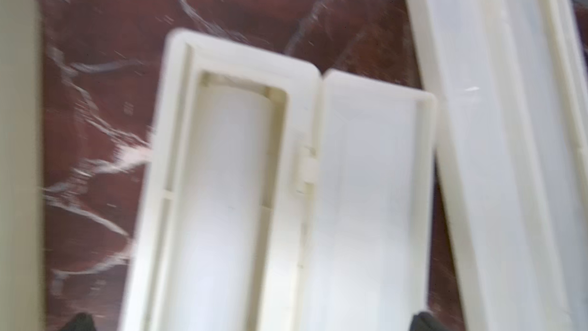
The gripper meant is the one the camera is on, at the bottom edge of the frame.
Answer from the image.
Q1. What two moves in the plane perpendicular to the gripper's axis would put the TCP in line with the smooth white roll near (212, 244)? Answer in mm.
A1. left by 22 millimeters / down by 35 millimeters

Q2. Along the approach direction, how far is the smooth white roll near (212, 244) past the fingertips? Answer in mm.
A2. 72 millimeters

